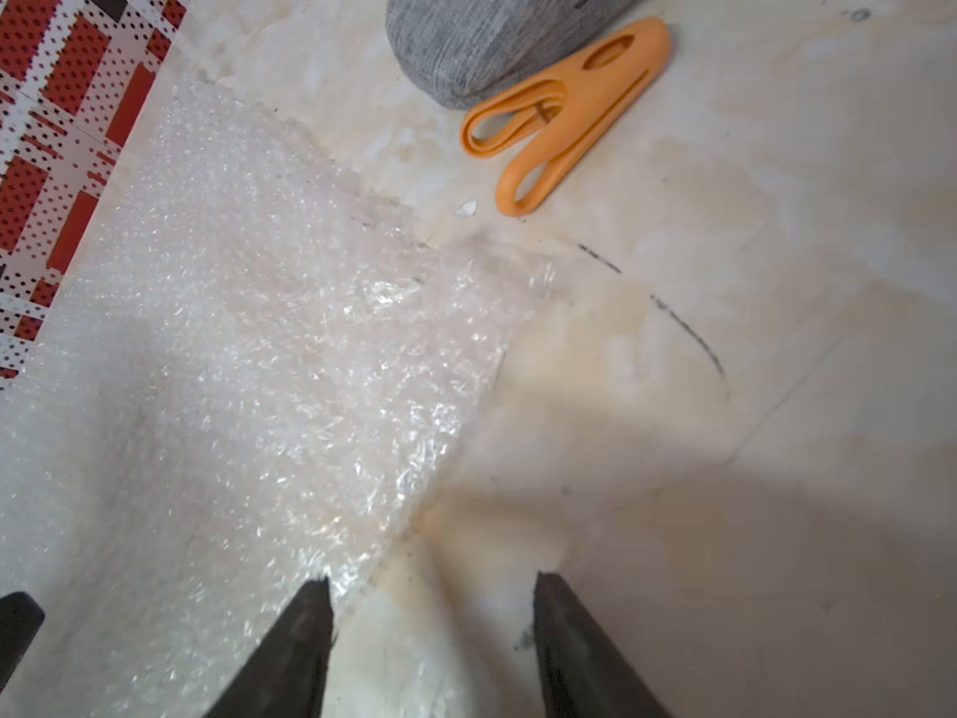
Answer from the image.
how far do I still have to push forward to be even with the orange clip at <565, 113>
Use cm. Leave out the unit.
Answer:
7.4
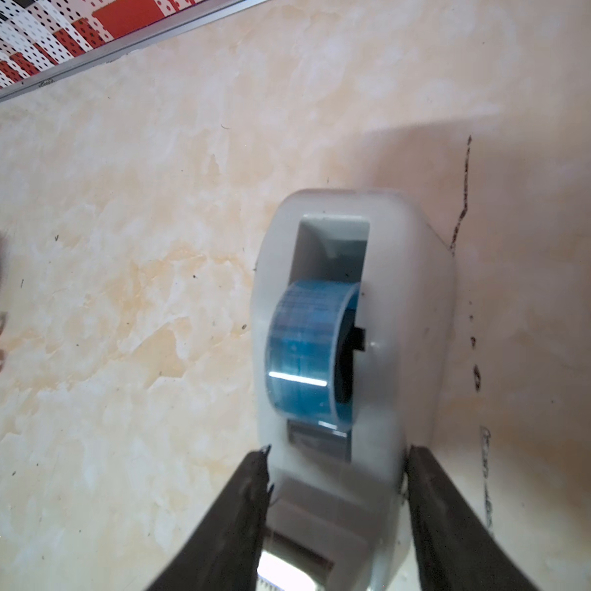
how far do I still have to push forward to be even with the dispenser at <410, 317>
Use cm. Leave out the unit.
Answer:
1.2
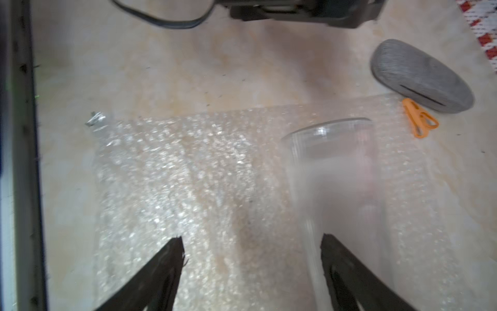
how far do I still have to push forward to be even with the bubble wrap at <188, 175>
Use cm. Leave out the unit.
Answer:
9.6
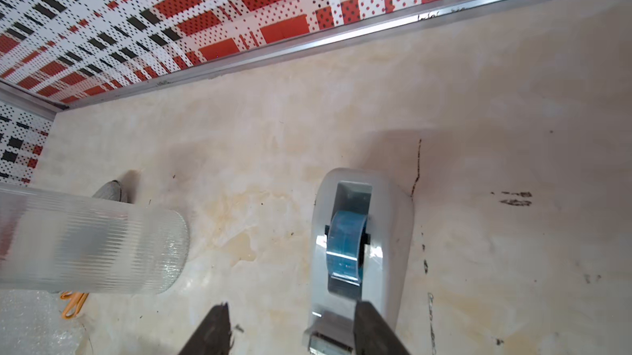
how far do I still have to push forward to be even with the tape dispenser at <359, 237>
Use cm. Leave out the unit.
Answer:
6.3
